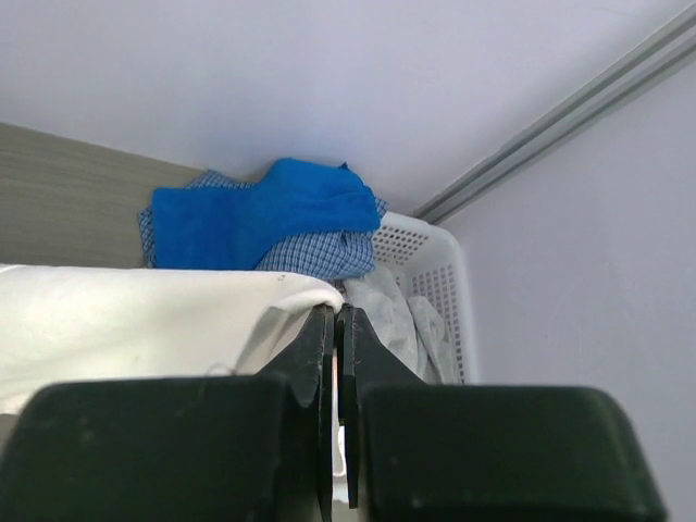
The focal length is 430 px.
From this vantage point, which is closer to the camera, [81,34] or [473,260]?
[81,34]

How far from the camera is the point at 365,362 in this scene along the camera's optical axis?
0.089 meters

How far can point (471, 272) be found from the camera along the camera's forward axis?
0.615 meters

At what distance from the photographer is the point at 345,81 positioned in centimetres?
45.5

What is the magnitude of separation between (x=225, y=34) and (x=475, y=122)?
0.298m

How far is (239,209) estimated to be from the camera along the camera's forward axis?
548mm

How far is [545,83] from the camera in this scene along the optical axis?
0.458m

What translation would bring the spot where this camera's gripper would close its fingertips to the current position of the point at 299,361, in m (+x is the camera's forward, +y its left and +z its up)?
(-0.060, 0.008, -0.003)

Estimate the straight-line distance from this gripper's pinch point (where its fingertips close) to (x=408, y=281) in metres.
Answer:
0.561

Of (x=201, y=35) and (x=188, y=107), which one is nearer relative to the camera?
(x=201, y=35)

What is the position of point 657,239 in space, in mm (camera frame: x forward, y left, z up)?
(393, -287, 19)

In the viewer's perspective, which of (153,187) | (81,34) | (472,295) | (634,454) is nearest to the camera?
(634,454)

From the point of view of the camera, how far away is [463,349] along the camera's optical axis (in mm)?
590

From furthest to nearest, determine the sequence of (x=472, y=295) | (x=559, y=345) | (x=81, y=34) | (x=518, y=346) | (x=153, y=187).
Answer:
1. (x=472, y=295)
2. (x=153, y=187)
3. (x=518, y=346)
4. (x=559, y=345)
5. (x=81, y=34)

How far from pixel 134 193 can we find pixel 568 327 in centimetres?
55.1

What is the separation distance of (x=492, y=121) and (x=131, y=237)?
1.538 feet

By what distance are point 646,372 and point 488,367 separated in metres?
0.200

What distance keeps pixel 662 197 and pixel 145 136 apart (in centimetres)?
57.6

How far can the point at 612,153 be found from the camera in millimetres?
445

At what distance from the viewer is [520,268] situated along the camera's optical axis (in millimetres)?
535

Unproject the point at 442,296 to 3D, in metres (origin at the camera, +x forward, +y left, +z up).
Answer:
(0.641, -0.139, -0.054)

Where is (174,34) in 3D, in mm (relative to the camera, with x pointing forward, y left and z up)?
(397, 165, 213)

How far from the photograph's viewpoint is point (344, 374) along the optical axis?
0.082m

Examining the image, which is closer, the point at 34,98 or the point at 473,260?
the point at 34,98

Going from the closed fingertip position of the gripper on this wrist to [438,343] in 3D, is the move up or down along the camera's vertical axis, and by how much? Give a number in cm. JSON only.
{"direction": "down", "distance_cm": 8.6}

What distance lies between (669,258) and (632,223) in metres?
0.050

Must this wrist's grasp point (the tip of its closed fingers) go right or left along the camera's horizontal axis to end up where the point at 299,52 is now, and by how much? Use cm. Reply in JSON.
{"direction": "left", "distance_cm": 4.7}
